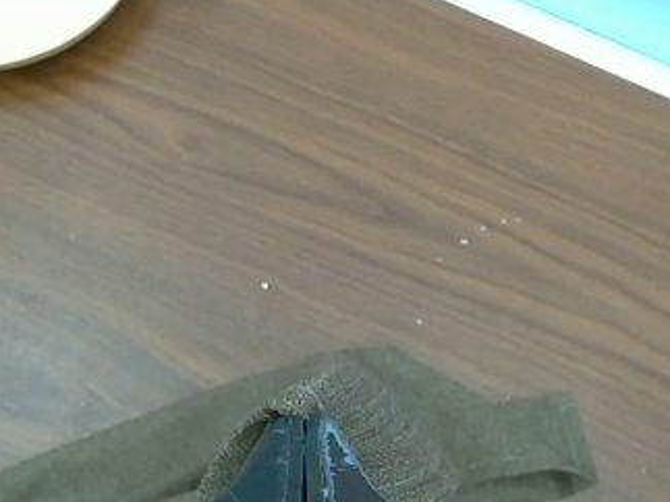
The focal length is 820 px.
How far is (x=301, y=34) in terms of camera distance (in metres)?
0.512

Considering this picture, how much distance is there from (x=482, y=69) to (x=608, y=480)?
25.2cm

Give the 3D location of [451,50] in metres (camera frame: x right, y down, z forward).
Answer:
(0.071, -0.121, 0.515)

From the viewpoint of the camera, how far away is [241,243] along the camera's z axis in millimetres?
458

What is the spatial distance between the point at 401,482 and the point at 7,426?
20.6 cm

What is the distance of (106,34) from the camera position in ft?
1.652

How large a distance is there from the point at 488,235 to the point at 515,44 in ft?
0.427

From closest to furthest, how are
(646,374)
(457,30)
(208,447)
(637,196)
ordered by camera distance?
(208,447) < (646,374) < (637,196) < (457,30)

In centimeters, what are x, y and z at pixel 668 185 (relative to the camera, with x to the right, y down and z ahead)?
(19.6, -3.8, 49.0)

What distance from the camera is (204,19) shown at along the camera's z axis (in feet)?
1.679

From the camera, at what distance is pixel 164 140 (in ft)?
1.571

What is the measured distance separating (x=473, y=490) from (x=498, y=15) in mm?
293

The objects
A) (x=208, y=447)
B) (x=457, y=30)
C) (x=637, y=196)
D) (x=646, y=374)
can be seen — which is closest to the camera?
(x=208, y=447)

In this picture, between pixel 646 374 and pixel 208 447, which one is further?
pixel 646 374

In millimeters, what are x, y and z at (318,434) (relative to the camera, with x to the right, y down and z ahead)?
(-3, 31, 135)

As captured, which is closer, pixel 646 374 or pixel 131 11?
pixel 646 374

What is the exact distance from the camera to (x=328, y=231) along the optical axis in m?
0.464

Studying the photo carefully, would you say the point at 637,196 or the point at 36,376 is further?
the point at 637,196

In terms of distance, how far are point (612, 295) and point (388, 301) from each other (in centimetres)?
12.7

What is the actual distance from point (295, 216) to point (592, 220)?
171mm

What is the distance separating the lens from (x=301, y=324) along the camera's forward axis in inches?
17.40

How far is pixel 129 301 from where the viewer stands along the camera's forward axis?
0.440 m

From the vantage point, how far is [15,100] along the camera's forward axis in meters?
0.483
